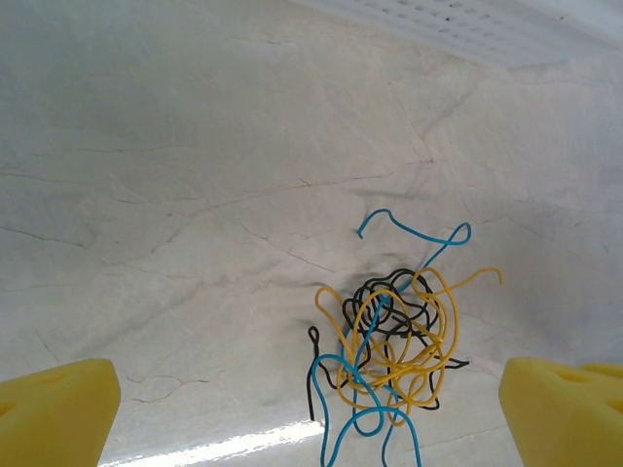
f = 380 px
[request] Should the end effector go left or right so it's aligned with the slotted white plastic basket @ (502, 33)?
[reply] Right
[request] How far must you still advance to be level with the slotted white plastic basket (centimetres)?
[reply] 17.1 cm
[request] Up or down in the image to point at the slotted white plastic basket?
[reply] Up
